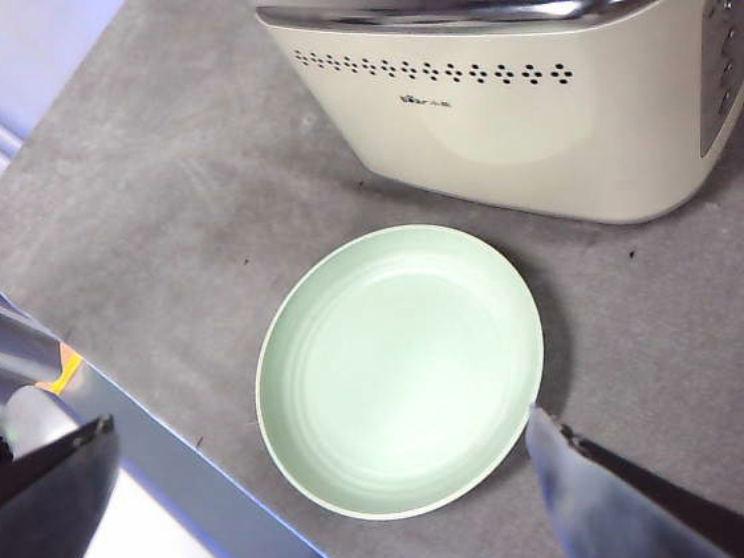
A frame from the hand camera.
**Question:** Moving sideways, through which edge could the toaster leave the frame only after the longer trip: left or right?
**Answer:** Left

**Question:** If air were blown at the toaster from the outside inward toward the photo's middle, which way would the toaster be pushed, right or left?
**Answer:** Left

